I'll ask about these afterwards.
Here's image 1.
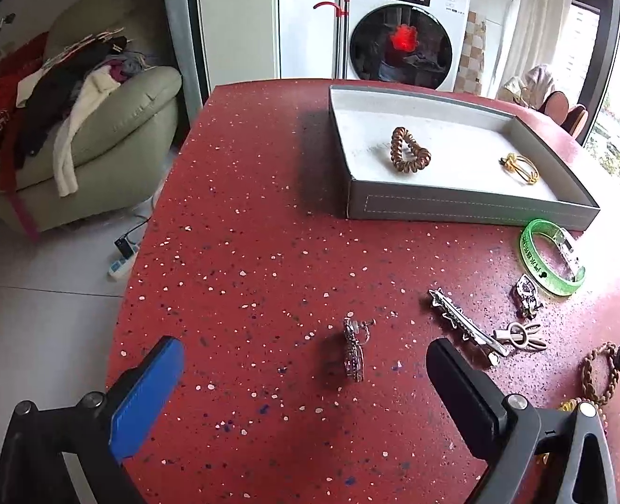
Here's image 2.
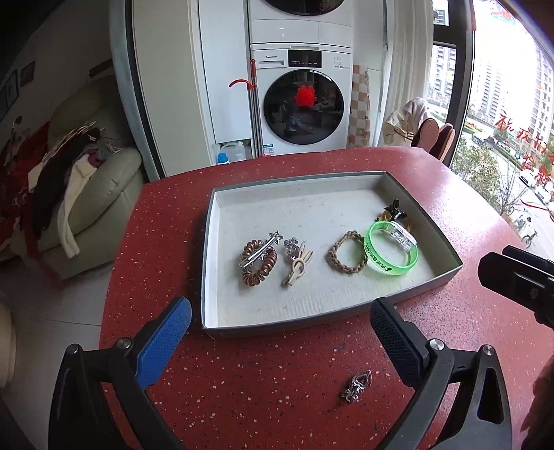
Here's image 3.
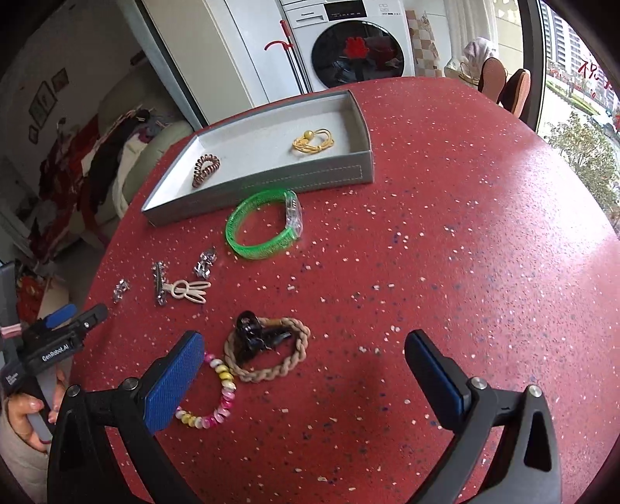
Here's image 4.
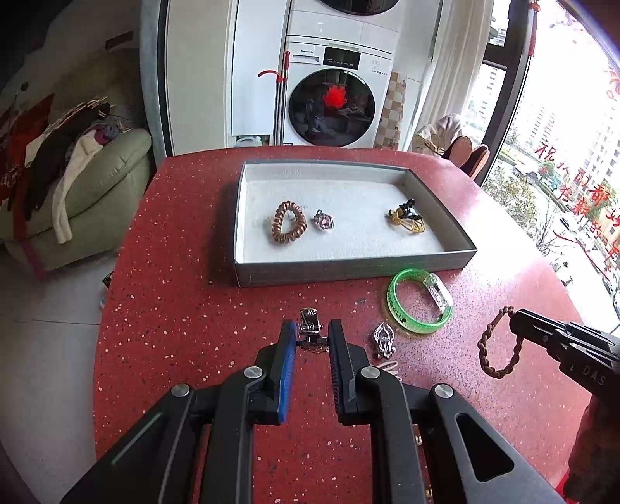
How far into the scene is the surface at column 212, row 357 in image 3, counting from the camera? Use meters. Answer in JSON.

{"estimate_m": 0.156}

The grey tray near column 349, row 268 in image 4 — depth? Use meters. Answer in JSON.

{"estimate_m": 0.227}

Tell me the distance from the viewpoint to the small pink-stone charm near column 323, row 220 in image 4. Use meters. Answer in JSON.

{"estimate_m": 0.282}

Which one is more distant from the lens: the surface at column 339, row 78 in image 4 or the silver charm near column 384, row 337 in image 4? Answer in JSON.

{"estimate": "surface at column 339, row 78 in image 4"}

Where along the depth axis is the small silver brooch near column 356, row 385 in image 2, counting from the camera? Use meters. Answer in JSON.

{"estimate_m": 0.143}

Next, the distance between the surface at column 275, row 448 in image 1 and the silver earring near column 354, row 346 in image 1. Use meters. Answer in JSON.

{"estimate_m": 0.068}

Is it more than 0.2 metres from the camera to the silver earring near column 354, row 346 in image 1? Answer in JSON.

{"estimate": false}

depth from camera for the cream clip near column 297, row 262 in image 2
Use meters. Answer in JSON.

{"estimate_m": 0.233}

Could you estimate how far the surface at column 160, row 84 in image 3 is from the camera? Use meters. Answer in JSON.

{"estimate_m": 0.951}

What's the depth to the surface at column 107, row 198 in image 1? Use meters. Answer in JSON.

{"estimate_m": 0.811}

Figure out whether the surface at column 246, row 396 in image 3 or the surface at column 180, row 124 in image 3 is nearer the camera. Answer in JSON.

{"estimate": "surface at column 246, row 396 in image 3"}

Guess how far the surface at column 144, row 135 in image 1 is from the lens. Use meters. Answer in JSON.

{"estimate_m": 0.723}

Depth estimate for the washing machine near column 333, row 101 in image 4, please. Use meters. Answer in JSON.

{"estimate_m": 1.078}

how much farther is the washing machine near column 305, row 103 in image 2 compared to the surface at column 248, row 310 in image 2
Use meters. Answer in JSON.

{"estimate_m": 0.868}

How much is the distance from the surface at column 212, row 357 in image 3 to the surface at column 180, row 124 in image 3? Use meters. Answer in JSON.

{"estimate_m": 1.249}

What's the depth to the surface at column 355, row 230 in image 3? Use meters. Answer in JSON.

{"estimate_m": 0.188}

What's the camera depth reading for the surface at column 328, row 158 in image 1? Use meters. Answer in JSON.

{"estimate_m": 0.268}

